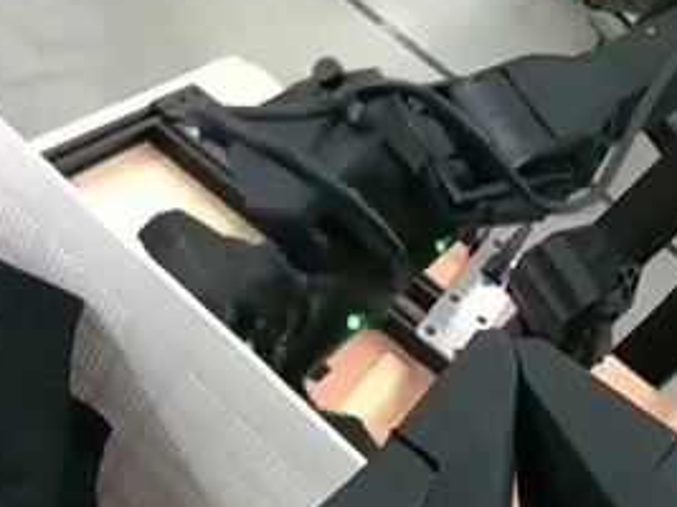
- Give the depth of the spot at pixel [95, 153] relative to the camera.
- roughly 664mm
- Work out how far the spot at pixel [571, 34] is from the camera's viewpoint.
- roughly 3718mm
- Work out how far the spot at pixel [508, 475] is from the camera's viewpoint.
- roughly 74mm
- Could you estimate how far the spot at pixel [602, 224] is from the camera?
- roughly 597mm
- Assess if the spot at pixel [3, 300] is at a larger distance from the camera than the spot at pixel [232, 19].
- no
